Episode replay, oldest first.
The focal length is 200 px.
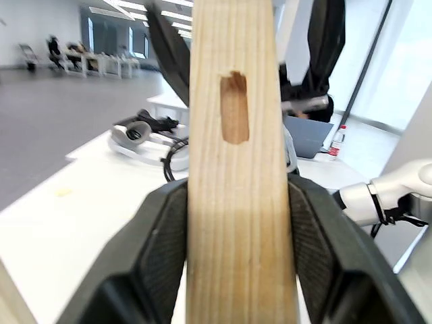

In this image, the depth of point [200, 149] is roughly 3.4 inches.
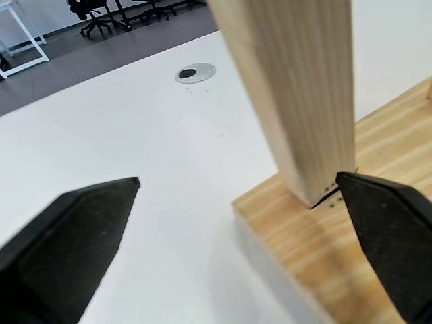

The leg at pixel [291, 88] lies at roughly 3.2 inches from the camera.
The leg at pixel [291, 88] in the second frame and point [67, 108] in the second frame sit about 13.7 inches from each other.
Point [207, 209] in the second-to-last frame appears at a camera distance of 3.1 inches.
